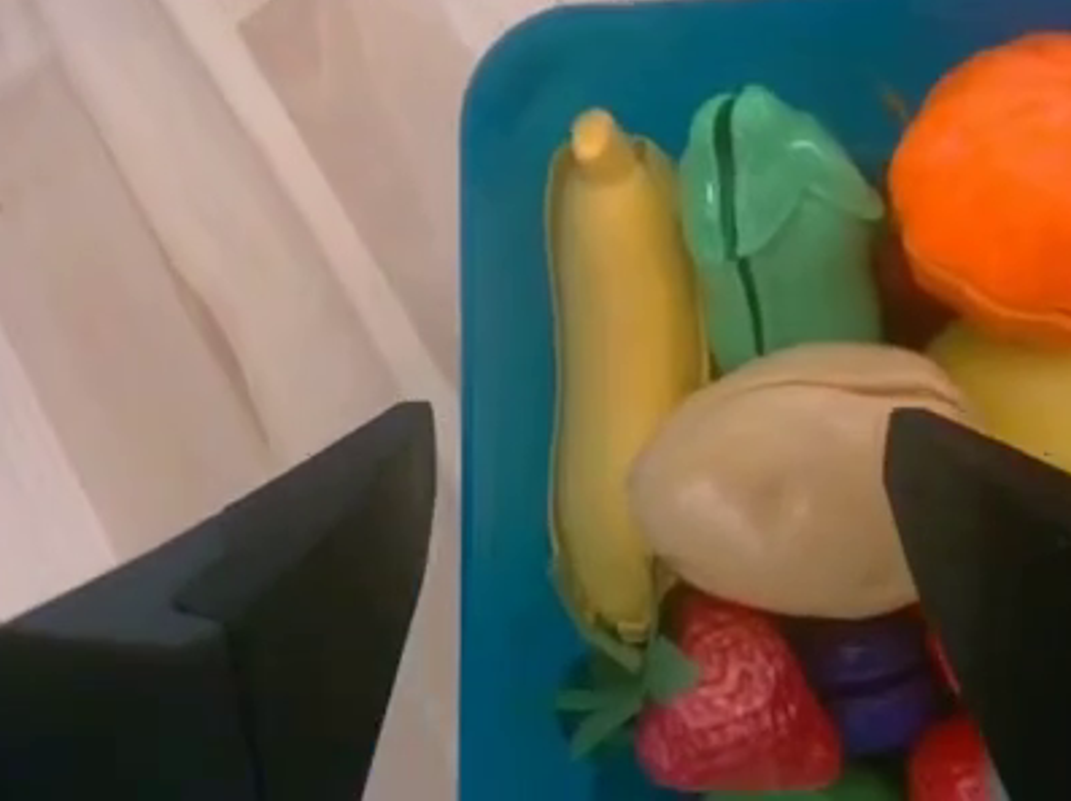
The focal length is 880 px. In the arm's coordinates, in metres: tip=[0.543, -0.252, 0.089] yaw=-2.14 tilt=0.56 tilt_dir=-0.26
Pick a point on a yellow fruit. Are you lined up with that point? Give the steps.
Yellow fruit: at (1066, 413)
Spot straight below the gripper: (686, 462)
Gap right in the image ≈ 0.058 m
Gap up in the image ≈ 0.008 m
Image right, in the arm's axes = (cos(yaw), sin(yaw)) = (cos(-2.14), sin(-2.14)) = (-0.539, -0.842)
Image up, in the arm's axes = (-sin(yaw), cos(yaw)) = (0.842, -0.539)
Move = gap right · image right + gap up · image up = 0.058 · (-0.539, -0.842) + 0.008 · (0.842, -0.539) = (-0.025, -0.053) m
Goal = tip + move = (0.543, -0.252) + (-0.025, -0.053) = (0.518, -0.305) m
Length of the move = √((-0.025)² + (-0.053)²) = 0.059 m
Lined up (within 0.02 m)? 0.059 ≥ 0.02, so no
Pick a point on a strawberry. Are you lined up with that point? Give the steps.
Strawberry: at (740, 694)
Spot straight below the gripper: (686, 462)
Gap right in the image ≈ 0.008 m
Gap up in the image ≈ -0.034 m
Image right, in the arm's axes = (cos(yaw), sin(yaw)) = (cos(-2.14), sin(-2.14)) = (-0.539, -0.842)
Image up, in the arm's axes = (-sin(yaw), cos(yaw)) = (0.842, -0.539)
Move = gap right · image right + gap up · image up = 0.008 · (-0.539, -0.842) + (-0.034) · (0.842, -0.539) = (-0.033, 0.012) m
Goal = tip + move = (0.543, -0.252) + (-0.033, 0.012) = (0.510, -0.240) m
Length of the move = √((-0.033)² + 0.012²) = 0.035 m
Lined up (within 0.02 m)? 0.035 ≥ 0.02, so no
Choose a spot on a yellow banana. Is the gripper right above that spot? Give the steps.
Yellow banana: at (619, 343)
Spot straight below the gripper: (686, 462)
Gap right in the image ≈ -0.012 m
Gap up in the image ≈ 0.020 m
Image right, in the arm's axes = (cos(yaw), sin(yaw)) = (cos(-2.14), sin(-2.14)) = (-0.539, -0.842)
Image up, in the arm's axes = (-sin(yaw), cos(yaw)) = (0.842, -0.539)
Move = gap right · image right + gap up · image up = -0.012 · (-0.539, -0.842) + 0.020 · (0.842, -0.539) = (0.023, -0.001) m
Goal = tip + move = (0.543, -0.252) + (0.023, -0.001) = (0.566, -0.253) m
Length of the move = √(0.023² + (-0.001)²) = 0.023 m
Lined up (within 0.02 m)? 0.023 ≥ 0.02, so no
